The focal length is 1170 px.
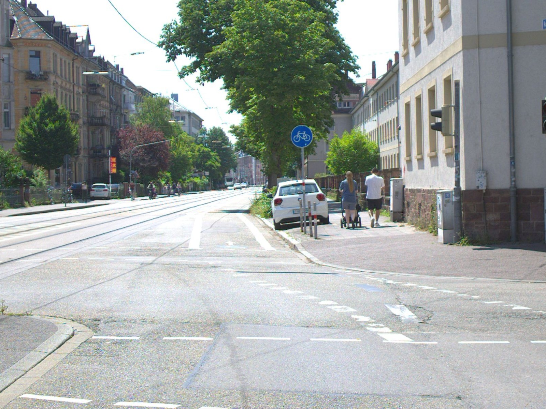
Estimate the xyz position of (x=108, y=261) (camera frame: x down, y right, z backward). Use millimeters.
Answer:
(1064, -3075, -21822)

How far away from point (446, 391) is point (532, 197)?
14.6 m

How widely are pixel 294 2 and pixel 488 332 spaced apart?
41910 mm

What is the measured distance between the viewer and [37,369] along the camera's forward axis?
9282mm

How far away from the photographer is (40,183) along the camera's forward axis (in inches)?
2982

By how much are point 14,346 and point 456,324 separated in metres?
4.77

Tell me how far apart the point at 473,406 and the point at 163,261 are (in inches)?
564

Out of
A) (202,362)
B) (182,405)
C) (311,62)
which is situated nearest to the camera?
(182,405)

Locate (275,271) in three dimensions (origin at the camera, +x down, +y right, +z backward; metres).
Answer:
(1.13, 0.05, -19.98)

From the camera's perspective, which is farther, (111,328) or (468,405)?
(111,328)

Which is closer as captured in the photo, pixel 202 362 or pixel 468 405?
pixel 468 405

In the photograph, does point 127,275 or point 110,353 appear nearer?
point 110,353

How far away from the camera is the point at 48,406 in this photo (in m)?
7.99

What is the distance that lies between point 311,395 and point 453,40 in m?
18.5

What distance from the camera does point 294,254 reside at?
25280 mm

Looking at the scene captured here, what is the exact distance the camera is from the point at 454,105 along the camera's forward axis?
2334cm

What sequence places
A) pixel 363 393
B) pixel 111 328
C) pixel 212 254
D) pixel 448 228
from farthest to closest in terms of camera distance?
pixel 448 228 → pixel 212 254 → pixel 111 328 → pixel 363 393

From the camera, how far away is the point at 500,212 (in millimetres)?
23050

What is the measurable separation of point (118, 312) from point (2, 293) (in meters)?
3.10

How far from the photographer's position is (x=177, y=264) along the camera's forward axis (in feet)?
70.1

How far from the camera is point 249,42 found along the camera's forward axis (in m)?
53.0

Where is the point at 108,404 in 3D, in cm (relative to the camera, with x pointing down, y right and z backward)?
(139, -115, -819)

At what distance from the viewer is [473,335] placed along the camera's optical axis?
11.9 meters
